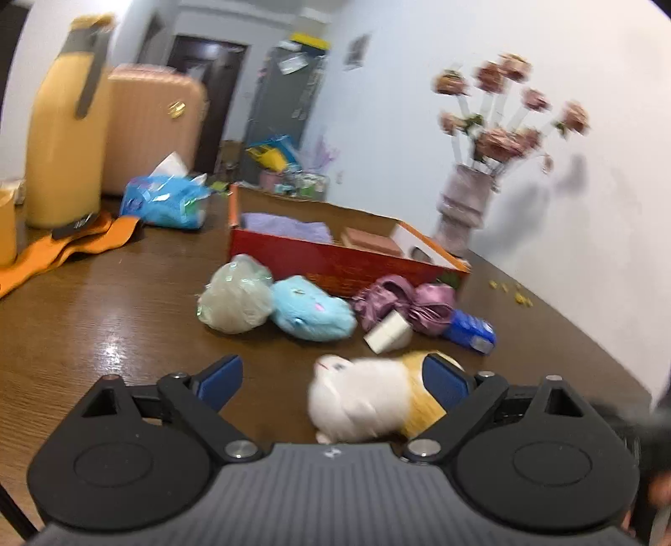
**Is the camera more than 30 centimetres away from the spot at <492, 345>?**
Yes.

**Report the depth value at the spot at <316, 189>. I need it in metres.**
2.202 metres.

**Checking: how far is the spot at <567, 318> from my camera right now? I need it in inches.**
25.4 inches.

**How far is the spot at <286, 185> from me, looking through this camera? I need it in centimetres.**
238.4 centimetres.

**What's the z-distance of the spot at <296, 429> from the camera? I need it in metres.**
0.196 metres.

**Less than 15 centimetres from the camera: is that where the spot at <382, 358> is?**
No.

